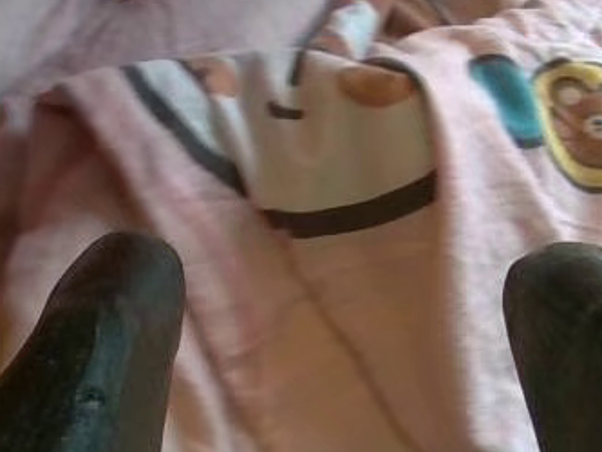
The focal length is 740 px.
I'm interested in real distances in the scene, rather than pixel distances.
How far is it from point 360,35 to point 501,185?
0.474 feet

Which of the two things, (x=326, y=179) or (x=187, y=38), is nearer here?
(x=326, y=179)

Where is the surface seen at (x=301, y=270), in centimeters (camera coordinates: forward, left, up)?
(29.2, 0.0, -1.8)

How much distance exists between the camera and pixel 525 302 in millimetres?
98

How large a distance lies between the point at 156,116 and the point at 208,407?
11.5 cm

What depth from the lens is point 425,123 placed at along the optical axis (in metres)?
0.277

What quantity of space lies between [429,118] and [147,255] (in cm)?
19.9

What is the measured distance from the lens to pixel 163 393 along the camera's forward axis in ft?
0.303

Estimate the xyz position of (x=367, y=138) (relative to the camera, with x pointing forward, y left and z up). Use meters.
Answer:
(0.283, -0.026, 0.034)

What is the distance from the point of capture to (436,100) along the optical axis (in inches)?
10.99

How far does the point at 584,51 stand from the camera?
1.261 ft

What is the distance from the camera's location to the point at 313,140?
0.955ft

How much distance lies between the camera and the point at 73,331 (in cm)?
7.2

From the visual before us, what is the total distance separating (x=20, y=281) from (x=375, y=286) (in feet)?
0.437

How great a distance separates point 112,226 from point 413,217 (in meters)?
0.114

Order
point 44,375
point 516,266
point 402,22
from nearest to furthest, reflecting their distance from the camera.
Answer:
point 44,375
point 516,266
point 402,22

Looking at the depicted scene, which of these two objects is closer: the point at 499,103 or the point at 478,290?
the point at 478,290

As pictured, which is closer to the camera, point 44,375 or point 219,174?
point 44,375

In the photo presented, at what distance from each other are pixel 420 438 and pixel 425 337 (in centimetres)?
3.9

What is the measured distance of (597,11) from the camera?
1.387ft

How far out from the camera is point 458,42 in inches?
13.56

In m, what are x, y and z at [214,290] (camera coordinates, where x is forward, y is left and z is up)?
(0.281, 0.034, -0.025)

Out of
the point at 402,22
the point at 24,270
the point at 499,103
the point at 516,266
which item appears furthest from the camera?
the point at 402,22
